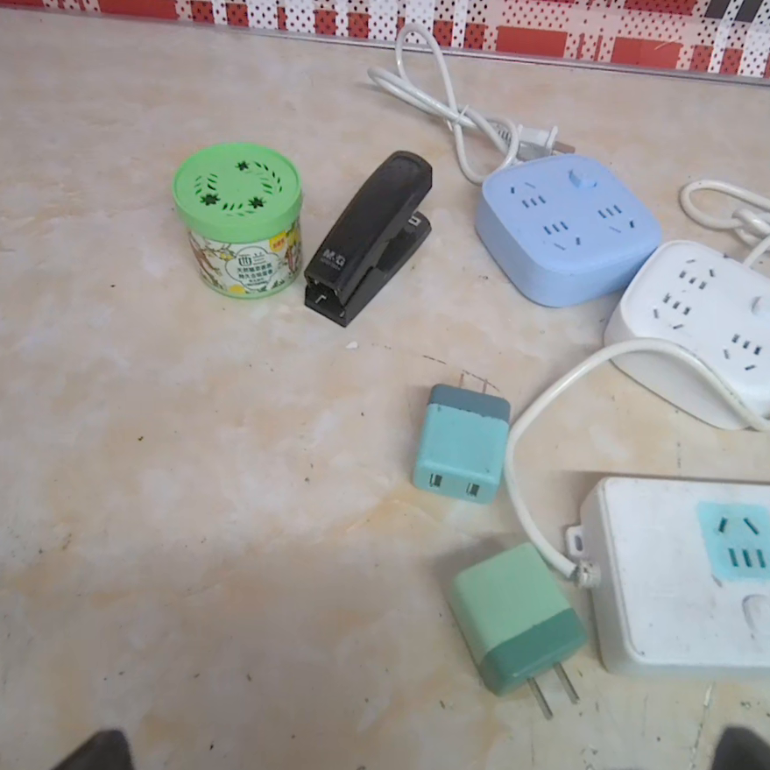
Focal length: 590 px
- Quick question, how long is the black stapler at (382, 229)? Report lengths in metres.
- roughly 0.105 m
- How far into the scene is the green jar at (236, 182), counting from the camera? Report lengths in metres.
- roughly 0.323 m
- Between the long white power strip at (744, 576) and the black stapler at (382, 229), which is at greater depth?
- the black stapler
